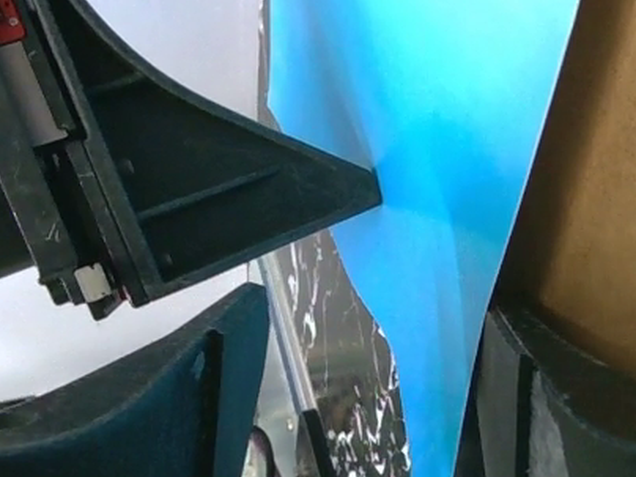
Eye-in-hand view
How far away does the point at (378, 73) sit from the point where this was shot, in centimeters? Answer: 21.6 cm
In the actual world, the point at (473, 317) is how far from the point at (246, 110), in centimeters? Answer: 35.5 cm
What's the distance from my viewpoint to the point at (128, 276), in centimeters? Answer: 19.8 cm
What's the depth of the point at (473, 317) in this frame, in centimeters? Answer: 16.8 cm
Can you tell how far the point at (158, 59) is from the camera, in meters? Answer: 0.451 m
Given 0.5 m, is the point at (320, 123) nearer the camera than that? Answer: yes
